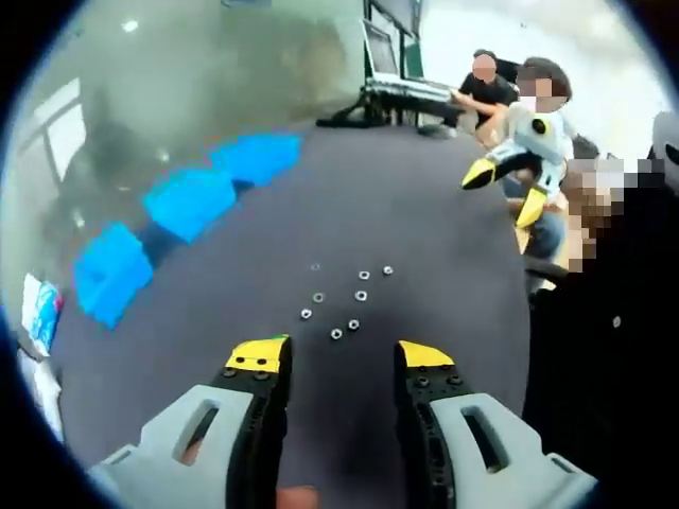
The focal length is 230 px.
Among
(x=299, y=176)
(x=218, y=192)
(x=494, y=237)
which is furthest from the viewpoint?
(x=299, y=176)

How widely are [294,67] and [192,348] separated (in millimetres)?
902

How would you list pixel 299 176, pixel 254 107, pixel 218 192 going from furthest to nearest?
pixel 254 107
pixel 299 176
pixel 218 192

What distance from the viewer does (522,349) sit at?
0.140 meters

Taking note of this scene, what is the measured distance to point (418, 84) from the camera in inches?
22.49

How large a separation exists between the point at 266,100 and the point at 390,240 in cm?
67.7

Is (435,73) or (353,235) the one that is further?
(435,73)

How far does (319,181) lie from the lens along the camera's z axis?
0.358m

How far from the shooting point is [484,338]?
155mm

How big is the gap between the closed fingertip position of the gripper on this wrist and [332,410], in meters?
0.063

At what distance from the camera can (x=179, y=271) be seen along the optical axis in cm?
22.1

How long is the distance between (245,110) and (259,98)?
0.238ft

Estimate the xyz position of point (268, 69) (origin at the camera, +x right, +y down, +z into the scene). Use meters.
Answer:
(-0.256, -0.589, 0.540)

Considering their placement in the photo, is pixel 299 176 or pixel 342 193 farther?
pixel 299 176

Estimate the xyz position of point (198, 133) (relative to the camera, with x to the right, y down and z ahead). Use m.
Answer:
(-0.388, -0.301, 0.443)

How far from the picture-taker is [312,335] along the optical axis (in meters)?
0.170

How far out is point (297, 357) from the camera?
156 mm

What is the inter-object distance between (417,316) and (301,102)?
883 mm

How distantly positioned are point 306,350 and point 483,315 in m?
0.158

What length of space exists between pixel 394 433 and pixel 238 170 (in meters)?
0.434

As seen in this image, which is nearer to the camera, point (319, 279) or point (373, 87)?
point (319, 279)

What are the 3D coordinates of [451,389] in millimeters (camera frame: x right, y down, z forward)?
(37, 50, 62)

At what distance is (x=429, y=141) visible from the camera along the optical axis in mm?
533

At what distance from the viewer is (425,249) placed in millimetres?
236

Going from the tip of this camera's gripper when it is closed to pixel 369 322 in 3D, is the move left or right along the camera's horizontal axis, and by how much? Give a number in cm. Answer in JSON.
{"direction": "right", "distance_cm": 2.2}

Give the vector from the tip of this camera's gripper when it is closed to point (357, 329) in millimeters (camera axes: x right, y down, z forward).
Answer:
(11, 15, 48)

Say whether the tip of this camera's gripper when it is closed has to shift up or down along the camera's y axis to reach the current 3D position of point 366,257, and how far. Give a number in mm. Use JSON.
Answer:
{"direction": "up", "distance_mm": 40}
